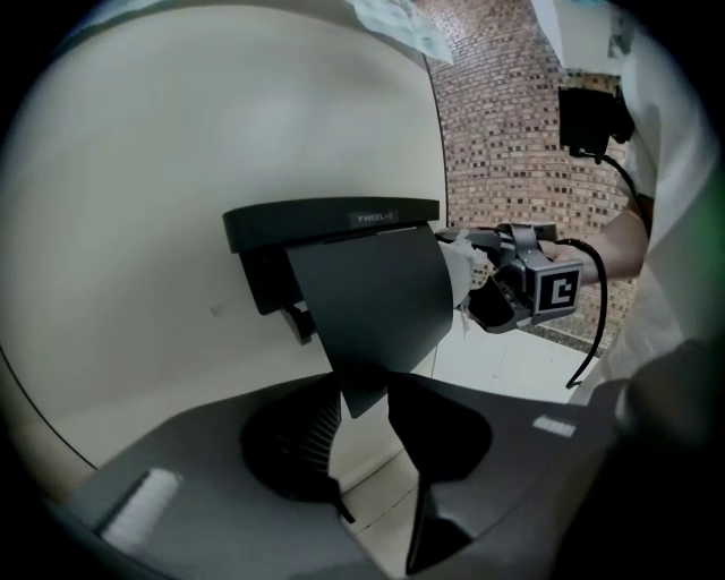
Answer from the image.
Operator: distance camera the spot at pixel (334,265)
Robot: About 3.7 inches.
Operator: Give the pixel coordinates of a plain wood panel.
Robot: Not visible.
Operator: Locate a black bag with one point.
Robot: Not visible.
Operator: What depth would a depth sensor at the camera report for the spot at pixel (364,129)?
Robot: About 7.2 inches.
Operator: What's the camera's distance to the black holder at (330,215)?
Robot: About 3.4 inches.
